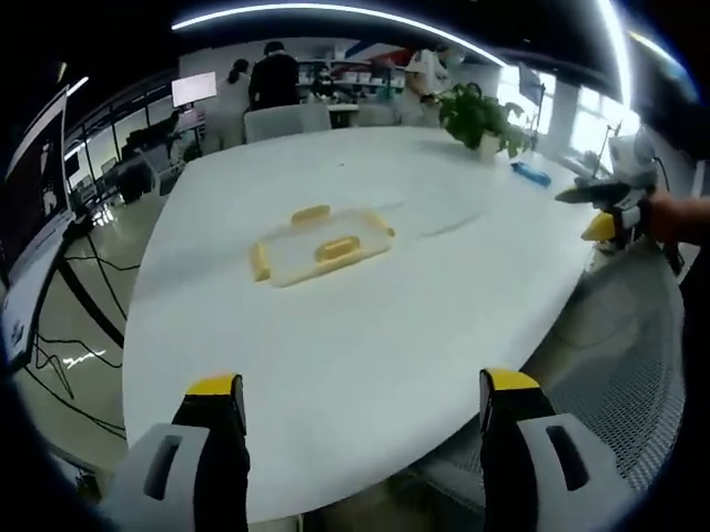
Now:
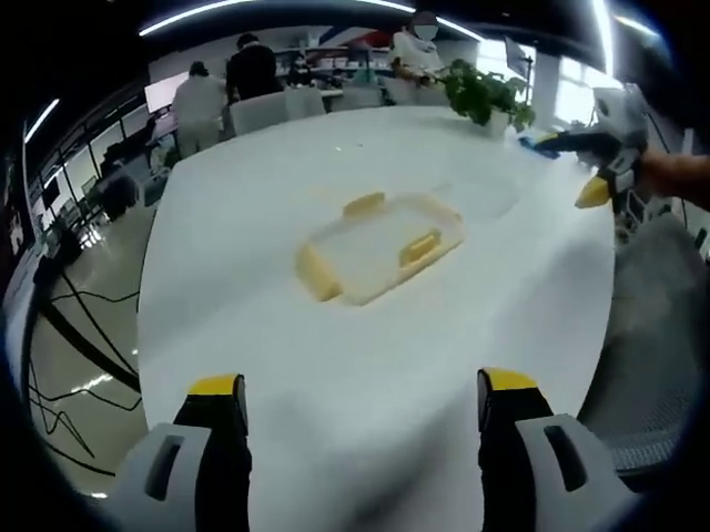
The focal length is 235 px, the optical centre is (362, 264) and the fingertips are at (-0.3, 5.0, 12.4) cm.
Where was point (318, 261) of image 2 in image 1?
[262, 253]
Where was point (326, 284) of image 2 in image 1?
[260, 269]
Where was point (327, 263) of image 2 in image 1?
[266, 255]
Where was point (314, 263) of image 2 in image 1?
[259, 254]
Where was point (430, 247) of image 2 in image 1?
[349, 250]
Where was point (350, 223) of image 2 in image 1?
[296, 228]
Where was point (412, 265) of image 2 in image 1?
[328, 262]
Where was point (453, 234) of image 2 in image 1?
[377, 242]
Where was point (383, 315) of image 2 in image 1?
[293, 296]
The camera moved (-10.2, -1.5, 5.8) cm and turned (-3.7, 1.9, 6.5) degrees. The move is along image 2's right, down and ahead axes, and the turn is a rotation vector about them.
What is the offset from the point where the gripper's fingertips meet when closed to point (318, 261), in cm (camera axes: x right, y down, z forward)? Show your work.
In image 1: (262, 253)
Lens distortion: too large to triangulate
Depth by eye ≈ 23.3 cm
Right of the camera = (x − centre x) × depth / focal length = (318 − 362) × 23.3 / 235 = -4.4 cm
Down from the camera = (y − centre y) × depth / focal length = (261 − 264) × 23.3 / 235 = -0.3 cm
From the fingertips = (right, down, depth) − fingertips = (-4.4, -0.3, 23.3) − (-0.3, 5.0, 12.4) = (-4.1, -5.3, 10.9) cm
Between the fingers? no
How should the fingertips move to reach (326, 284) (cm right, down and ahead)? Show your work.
In image 1: (260, 269)
Lens distortion: too large to triangulate
Depth by eye ≈ 21.5 cm
Right of the camera = (x − centre x) × depth / focal length = (326 − 362) × 21.5 / 235 = -3.3 cm
Down from the camera = (y − centre y) × depth / focal length = (284 − 264) × 21.5 / 235 = 1.8 cm
From the fingertips = (right, down, depth) − fingertips = (-3.3, 1.8, 21.5) − (-0.3, 5.0, 12.4) = (-3.0, -3.2, 9.1) cm
Between the fingers? no
